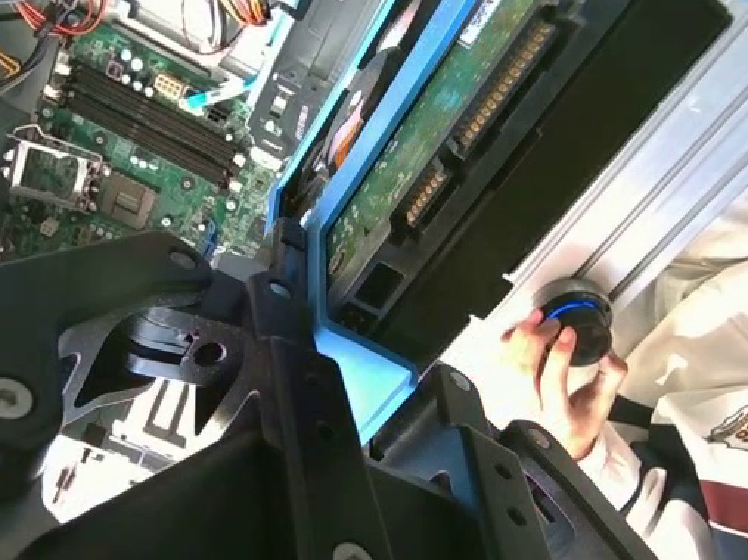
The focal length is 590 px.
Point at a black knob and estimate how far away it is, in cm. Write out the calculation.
Location: (577, 302)
Edge pixels: (558, 280), (604, 354)
Apparent size = √((604 − 558)² + (354 − 280)²) = 87 px
Physical size ≈ 7.4 cm
Distance from the camera = focal length × physical size / apparent size = 590 × 7.4 / 87 = 50.2 cm
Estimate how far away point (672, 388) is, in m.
0.71
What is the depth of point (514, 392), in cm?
52.0
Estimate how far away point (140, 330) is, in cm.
10.7
